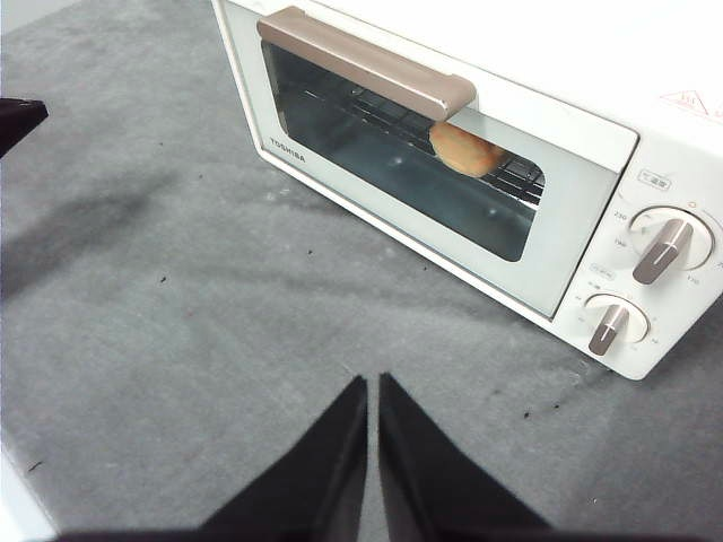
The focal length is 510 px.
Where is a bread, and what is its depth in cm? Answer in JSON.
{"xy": [465, 150], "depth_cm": 32.4}
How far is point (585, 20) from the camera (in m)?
0.26
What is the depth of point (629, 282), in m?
0.27
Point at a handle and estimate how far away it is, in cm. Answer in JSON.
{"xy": [367, 64], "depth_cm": 26.5}
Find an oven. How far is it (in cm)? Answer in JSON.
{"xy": [588, 243], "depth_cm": 27.8}
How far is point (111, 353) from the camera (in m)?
0.39
